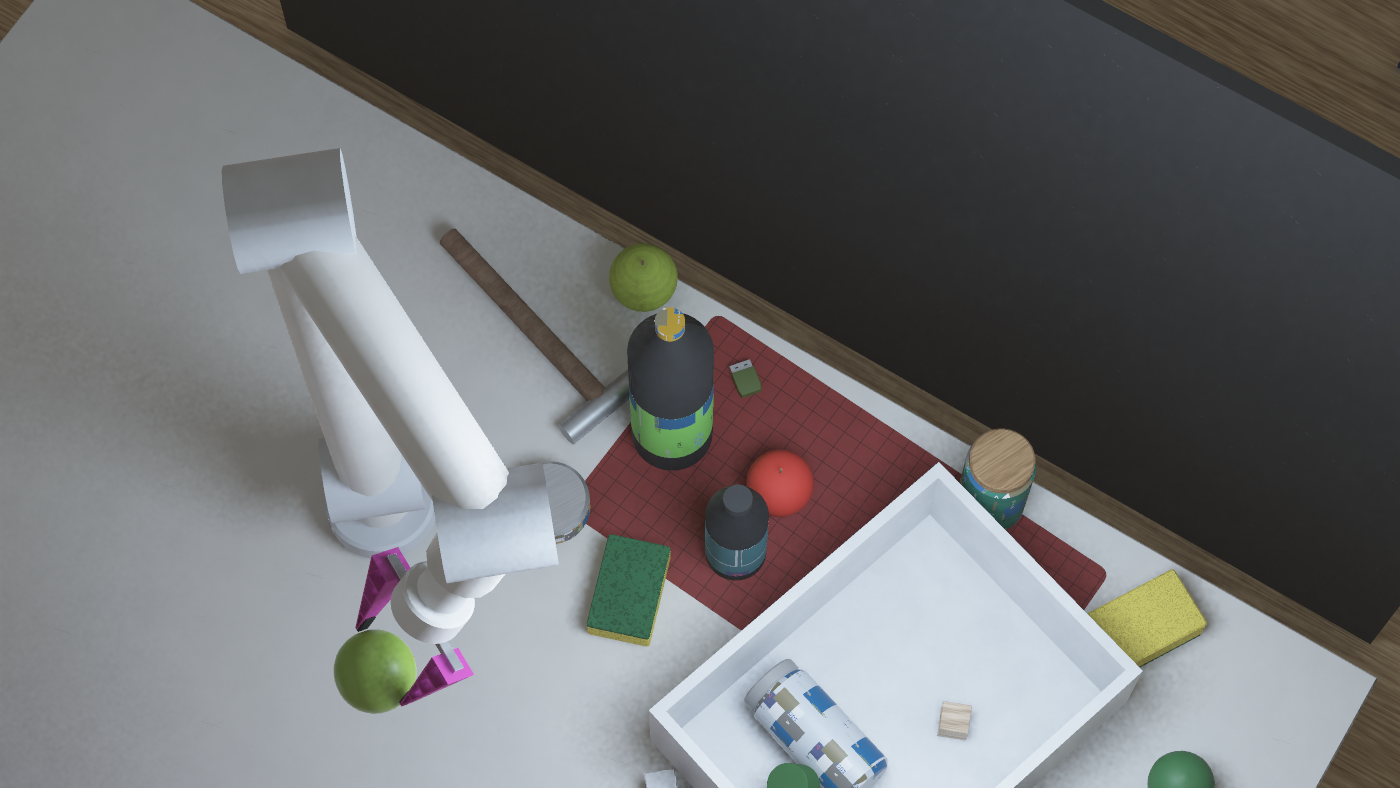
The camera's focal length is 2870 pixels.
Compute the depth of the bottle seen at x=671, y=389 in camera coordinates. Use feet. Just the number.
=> 9.5
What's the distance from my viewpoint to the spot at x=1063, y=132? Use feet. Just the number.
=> 9.9
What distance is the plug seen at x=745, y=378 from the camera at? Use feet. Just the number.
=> 10.3
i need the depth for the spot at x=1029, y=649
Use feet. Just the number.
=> 9.9
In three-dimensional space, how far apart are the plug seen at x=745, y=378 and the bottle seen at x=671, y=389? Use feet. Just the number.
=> 0.8
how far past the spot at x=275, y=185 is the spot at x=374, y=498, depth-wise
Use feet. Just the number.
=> 2.0
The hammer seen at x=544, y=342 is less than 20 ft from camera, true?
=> yes
